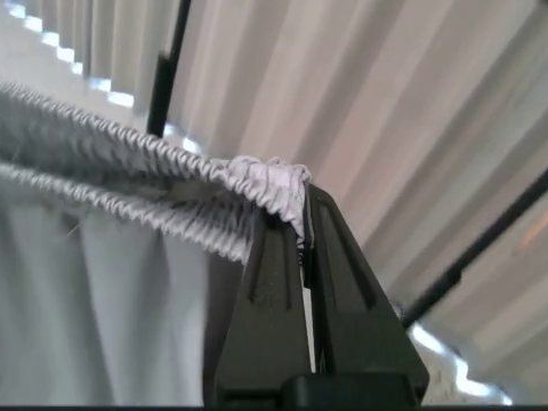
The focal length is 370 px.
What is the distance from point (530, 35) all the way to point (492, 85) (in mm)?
140

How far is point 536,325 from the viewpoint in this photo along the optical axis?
3.900 ft

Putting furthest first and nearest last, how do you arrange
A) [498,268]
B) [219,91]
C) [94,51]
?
[94,51] > [219,91] > [498,268]

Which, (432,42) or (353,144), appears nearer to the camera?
(432,42)

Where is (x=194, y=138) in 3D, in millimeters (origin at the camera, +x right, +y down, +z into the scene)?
(-408, -342, 1882)

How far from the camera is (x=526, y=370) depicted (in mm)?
1278

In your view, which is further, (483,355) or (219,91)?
(219,91)

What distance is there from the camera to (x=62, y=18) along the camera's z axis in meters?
2.02

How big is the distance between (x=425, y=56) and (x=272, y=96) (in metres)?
0.62

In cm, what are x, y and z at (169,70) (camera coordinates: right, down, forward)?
(-23.6, -30.4, 82.2)

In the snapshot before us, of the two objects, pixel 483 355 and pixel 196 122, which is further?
pixel 196 122

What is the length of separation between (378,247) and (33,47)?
216.7cm

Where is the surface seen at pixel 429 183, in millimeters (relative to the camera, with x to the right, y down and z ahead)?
(520, -74, 1242)

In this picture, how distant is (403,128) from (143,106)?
4.342 ft

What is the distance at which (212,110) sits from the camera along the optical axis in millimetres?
1731

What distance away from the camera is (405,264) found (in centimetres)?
133.8

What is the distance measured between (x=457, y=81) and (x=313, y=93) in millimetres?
502

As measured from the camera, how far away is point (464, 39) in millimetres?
1067

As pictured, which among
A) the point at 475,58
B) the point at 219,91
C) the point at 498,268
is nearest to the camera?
the point at 475,58

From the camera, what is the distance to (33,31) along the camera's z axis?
7.138 feet

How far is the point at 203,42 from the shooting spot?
64.49 inches

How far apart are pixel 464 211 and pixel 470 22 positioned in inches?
21.98

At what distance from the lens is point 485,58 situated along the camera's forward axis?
3.401ft
